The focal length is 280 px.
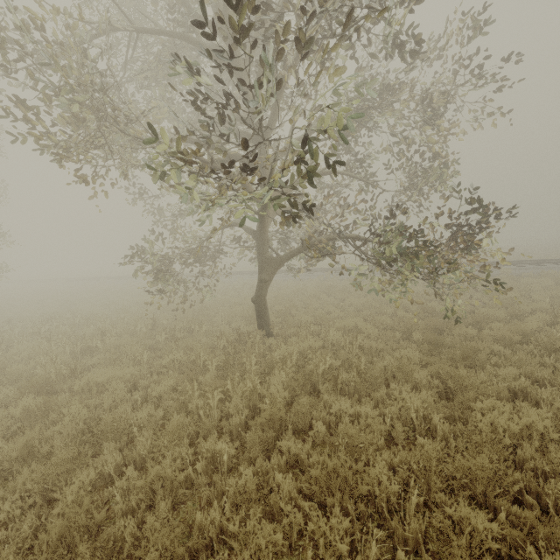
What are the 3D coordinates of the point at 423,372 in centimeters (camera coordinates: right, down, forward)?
(295, 189, 575)

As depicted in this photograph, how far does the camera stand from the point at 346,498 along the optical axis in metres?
3.36

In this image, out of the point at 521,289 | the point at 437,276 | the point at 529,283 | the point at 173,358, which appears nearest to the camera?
the point at 437,276

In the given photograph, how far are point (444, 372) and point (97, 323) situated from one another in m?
12.7

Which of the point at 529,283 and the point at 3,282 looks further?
the point at 3,282

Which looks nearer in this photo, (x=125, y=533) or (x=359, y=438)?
(x=125, y=533)

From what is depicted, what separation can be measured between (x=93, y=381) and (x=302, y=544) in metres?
5.76

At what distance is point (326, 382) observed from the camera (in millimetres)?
5875

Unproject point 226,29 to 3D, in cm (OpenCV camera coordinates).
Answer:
(-141, -657, 734)

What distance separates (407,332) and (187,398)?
676 cm

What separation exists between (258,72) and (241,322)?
8.20 m

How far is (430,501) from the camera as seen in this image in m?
3.48

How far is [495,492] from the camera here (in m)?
3.32

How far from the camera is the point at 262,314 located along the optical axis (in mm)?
9047

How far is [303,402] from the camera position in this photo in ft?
15.9

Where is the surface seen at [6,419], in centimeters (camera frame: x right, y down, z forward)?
(-537, 274, 550)

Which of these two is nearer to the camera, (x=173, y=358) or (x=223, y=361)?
(x=223, y=361)

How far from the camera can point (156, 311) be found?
49.4ft

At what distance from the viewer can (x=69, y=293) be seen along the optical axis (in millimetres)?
23406

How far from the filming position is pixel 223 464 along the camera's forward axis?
4.37 m

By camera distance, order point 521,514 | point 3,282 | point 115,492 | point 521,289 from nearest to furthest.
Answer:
1. point 521,514
2. point 115,492
3. point 521,289
4. point 3,282

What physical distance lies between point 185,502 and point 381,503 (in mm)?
2546
